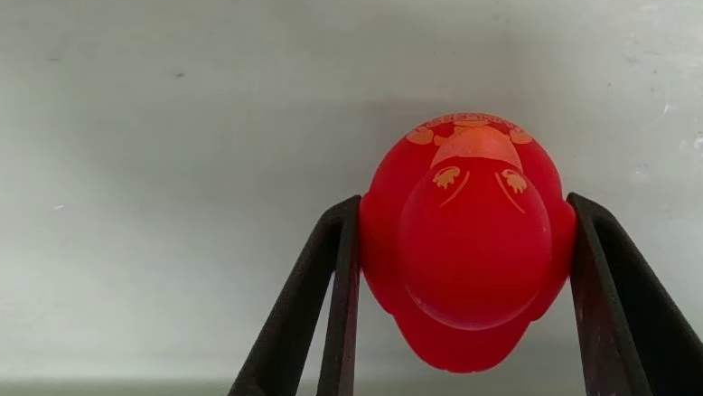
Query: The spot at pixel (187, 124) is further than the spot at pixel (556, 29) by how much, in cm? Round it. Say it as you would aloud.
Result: Two centimetres
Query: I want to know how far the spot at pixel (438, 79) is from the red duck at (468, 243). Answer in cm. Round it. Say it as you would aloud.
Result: Four centimetres
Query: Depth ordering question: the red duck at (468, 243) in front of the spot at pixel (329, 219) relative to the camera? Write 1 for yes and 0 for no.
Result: 1
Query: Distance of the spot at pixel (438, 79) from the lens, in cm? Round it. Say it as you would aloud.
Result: Thirteen centimetres
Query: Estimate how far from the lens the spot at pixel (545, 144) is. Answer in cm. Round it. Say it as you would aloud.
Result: Thirteen centimetres
